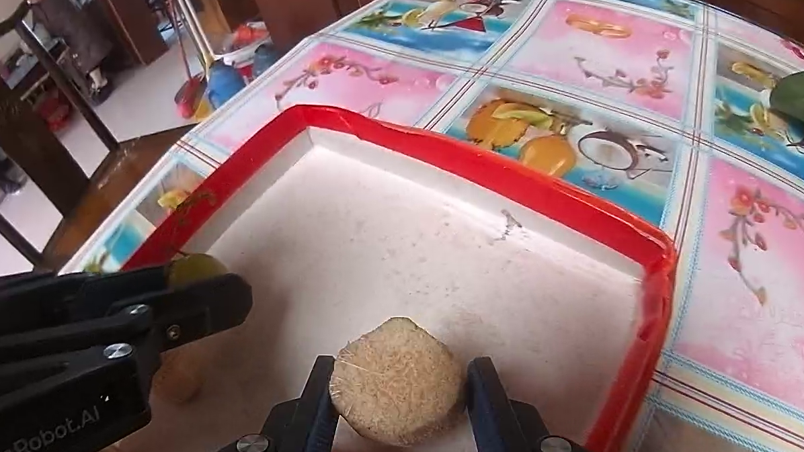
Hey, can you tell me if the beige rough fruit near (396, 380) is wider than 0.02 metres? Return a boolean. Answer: true
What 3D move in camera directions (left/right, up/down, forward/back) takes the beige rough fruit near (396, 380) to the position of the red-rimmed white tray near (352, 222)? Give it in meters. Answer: 0.021 metres left, 0.048 metres up, 0.086 metres forward
